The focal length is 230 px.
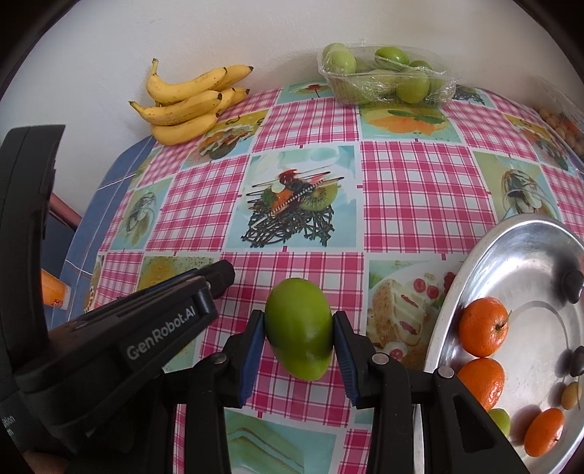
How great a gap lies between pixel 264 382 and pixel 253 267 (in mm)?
90

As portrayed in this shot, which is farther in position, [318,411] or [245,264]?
[245,264]

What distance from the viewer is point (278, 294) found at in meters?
0.11

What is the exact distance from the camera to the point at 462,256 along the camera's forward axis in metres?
0.13

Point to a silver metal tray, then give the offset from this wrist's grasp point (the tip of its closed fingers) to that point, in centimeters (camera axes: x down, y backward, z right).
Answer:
(486, 255), offset (-3.8, 2.8, 11.6)

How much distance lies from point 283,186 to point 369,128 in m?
0.12

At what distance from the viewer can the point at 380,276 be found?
0.15 metres

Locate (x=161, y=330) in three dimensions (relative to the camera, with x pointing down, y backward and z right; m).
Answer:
(0.021, -0.053, -0.038)

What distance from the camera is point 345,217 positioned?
17.4cm

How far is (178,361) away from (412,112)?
368mm

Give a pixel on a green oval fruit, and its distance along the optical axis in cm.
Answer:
(299, 328), 10.3 cm

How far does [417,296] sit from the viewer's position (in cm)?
13.4

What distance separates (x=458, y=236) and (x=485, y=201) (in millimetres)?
53

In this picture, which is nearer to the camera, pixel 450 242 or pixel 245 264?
pixel 450 242

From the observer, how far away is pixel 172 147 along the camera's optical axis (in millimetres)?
339

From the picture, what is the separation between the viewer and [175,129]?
0.988ft

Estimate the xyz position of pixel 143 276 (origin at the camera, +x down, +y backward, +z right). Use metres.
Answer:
(0.023, -0.216, -0.176)

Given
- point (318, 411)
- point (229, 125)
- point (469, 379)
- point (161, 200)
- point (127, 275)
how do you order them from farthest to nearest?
point (229, 125) > point (161, 200) > point (127, 275) > point (318, 411) > point (469, 379)

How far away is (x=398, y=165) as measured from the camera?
0.586 ft
